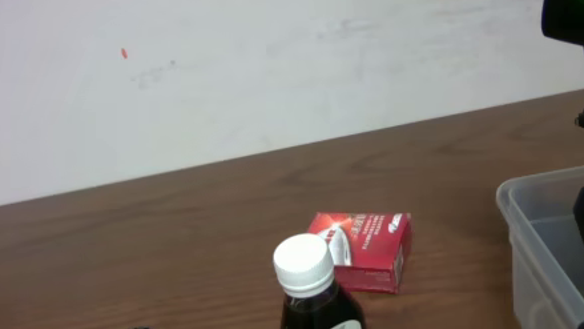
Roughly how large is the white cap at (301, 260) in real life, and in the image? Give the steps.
Actual size ≈ 3.3 cm
Opposite edges: (294, 236), (313, 295)
Size in the image = sqrt((313 - 294)^2 + (295 - 236)^2) = 62 px
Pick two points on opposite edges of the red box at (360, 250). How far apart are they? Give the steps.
Actual size ≈ 6.7 cm
Opposite edges: (360, 213), (360, 291)
Size in the image = 291 - 213 = 78 px
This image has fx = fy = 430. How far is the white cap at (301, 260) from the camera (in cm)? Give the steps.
Depth = focal length * actual size / size in the image = 430 * 3.3 / 62 = 22.9 cm
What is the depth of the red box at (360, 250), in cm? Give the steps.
Depth = focal length * actual size / size in the image = 430 * 6.7 / 78 = 36.9 cm
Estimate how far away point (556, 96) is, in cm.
61.4
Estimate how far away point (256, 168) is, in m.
0.57
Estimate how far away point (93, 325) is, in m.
0.36
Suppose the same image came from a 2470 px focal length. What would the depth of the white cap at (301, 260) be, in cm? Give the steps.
Depth = focal length * actual size / size in the image = 2470 * 3.3 / 62 = 131.5 cm
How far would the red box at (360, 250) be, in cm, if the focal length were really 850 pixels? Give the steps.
Depth = focal length * actual size / size in the image = 850 * 6.7 / 78 = 73.0 cm
